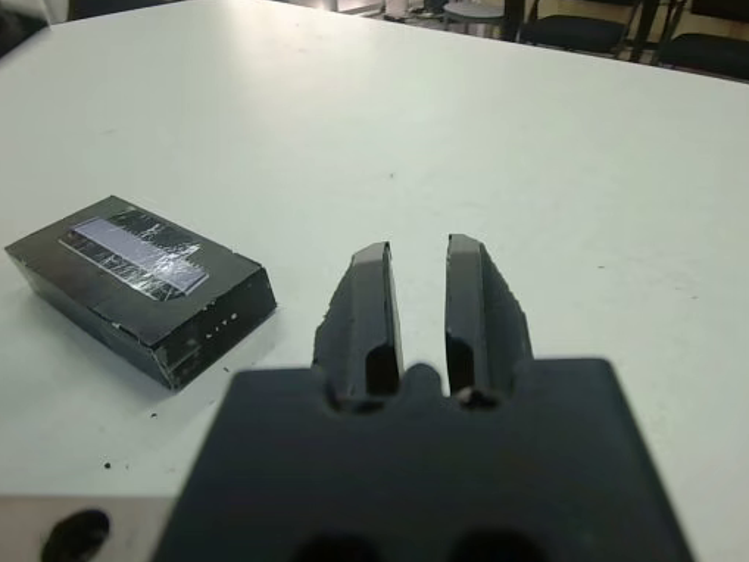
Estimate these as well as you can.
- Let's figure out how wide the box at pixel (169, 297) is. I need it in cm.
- ~6.0 centimeters
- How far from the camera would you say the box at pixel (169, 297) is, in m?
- ~0.177 meters
